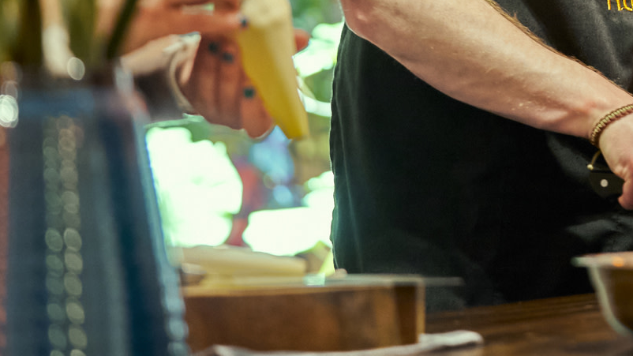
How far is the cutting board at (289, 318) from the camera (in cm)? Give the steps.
Edge pixels: (186, 323), (424, 307)
True size ≈ 17.3 cm
Apparent size = √((424 − 186)² + (323 − 307)²) = 239 px
Focal length ≈ 2940 px
Depth = focal length × true size ÷ apparent size = 2940 × 17.3 ÷ 239 = 212.8 cm
